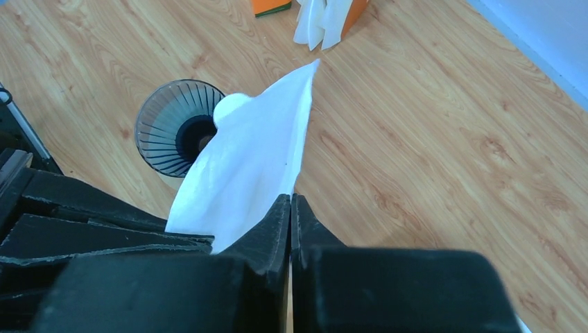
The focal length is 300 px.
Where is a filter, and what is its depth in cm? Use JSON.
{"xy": [174, 125], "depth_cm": 31.9}
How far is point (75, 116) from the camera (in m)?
0.490
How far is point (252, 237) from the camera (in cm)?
8.8
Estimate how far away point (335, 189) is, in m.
0.457
